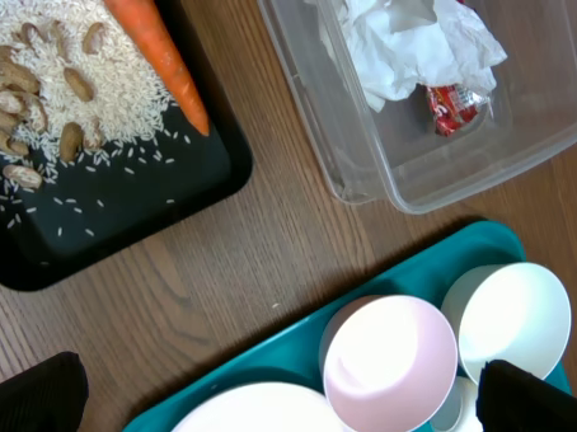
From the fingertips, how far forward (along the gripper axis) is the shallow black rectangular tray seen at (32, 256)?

18.7cm along the approach axis.

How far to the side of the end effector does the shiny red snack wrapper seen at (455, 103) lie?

Around 14.1cm to the right.

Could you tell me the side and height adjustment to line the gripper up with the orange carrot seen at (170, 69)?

Needs 7.8cm to the left and 4.6cm up to point at the orange carrot seen at (170, 69).

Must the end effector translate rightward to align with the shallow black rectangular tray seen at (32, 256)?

No

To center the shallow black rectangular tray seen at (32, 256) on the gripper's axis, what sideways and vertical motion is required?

The sideways and vertical offset from the gripper's axis to the shallow black rectangular tray seen at (32, 256) is 18.2cm to the left and 7.6cm down.

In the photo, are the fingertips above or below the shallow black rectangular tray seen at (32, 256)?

In the photo, the fingertips are below the shallow black rectangular tray seen at (32, 256).

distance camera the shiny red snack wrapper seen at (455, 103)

Close to 33.7cm.

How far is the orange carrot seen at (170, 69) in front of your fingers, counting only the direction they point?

Still 23.6cm.

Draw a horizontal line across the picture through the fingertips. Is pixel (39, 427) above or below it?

Pixel (39, 427) appears below the fingertips in the picture.

